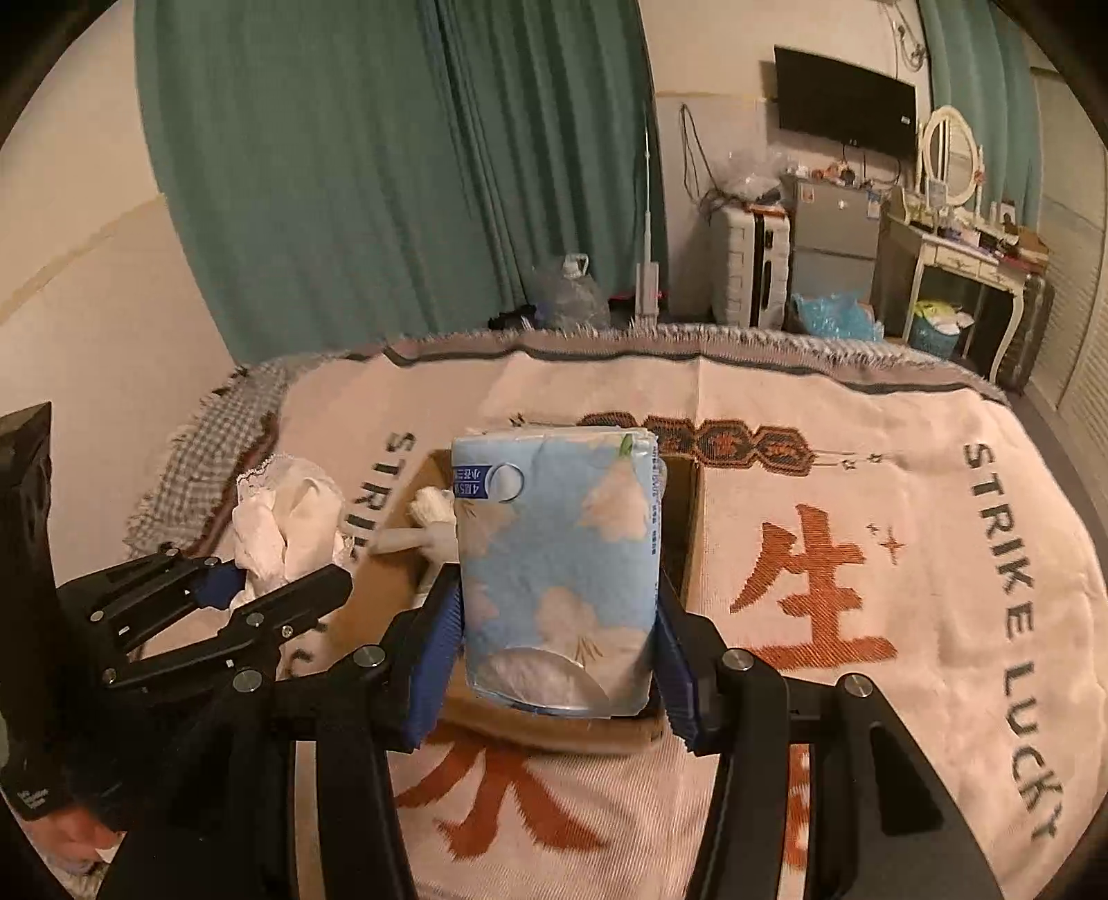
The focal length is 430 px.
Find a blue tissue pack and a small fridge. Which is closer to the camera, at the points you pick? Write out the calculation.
Blue tissue pack: at (558, 561), depth ≈ 10.1 cm
Small fridge: at (832, 229), depth ≈ 122.0 cm
Comparison: 10.1 < 122.0
Closer to the camera: blue tissue pack
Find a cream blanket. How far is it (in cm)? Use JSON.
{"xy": [866, 554], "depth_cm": 31.1}
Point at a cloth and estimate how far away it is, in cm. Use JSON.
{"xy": [288, 523], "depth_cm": 15.3}
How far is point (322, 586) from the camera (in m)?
0.14
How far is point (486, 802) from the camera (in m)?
0.23
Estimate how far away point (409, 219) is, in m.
1.37
